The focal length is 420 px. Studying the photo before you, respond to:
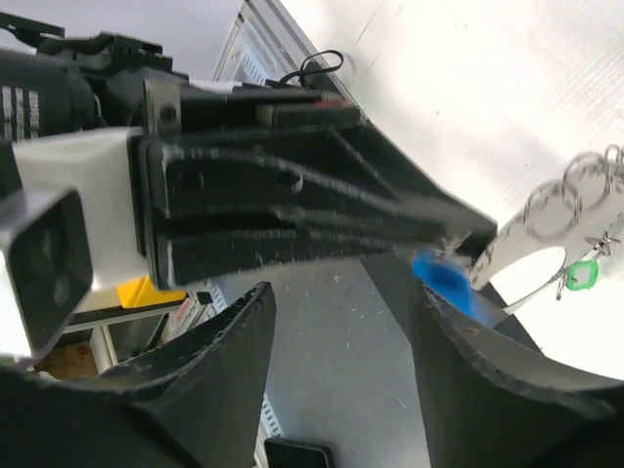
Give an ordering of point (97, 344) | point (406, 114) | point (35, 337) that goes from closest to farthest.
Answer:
point (35, 337), point (406, 114), point (97, 344)

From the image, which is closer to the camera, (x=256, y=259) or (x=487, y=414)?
(x=487, y=414)

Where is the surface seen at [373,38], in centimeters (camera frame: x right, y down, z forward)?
(7.4, -23.2, 49.4)

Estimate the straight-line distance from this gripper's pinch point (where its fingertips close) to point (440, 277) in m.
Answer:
0.039

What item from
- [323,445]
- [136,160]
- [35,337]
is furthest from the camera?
[323,445]

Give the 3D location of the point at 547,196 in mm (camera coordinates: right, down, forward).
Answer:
(85, -14, 145)

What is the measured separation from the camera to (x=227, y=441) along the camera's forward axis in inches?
3.55

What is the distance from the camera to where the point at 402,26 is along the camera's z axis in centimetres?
46.3

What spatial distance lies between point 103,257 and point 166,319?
2.992m

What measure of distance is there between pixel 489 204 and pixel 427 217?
10.92 inches

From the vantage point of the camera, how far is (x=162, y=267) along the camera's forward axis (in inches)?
6.10

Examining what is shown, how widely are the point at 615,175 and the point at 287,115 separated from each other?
125 mm

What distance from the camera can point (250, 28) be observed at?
686mm

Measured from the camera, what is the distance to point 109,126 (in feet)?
0.687

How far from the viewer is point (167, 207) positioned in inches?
5.53

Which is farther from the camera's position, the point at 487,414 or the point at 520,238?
the point at 520,238

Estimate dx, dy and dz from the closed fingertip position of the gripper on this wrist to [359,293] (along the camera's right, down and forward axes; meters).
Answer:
(0.051, 0.058, 0.392)

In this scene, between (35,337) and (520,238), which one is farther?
(520,238)

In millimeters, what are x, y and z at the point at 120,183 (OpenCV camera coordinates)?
(-66, -17, 152)

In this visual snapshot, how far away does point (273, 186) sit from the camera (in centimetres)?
14.9

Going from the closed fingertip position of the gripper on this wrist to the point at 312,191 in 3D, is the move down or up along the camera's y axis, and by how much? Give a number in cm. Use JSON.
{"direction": "up", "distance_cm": 3.4}

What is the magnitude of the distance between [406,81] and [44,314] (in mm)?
427

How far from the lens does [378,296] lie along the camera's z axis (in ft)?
1.694

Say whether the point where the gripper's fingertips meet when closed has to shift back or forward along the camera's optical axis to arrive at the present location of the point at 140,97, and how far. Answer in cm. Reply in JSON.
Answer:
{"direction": "forward", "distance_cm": 6.8}

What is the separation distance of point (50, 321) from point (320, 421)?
0.553 metres

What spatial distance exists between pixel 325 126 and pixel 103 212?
9.2 centimetres

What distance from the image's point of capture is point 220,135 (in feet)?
0.514
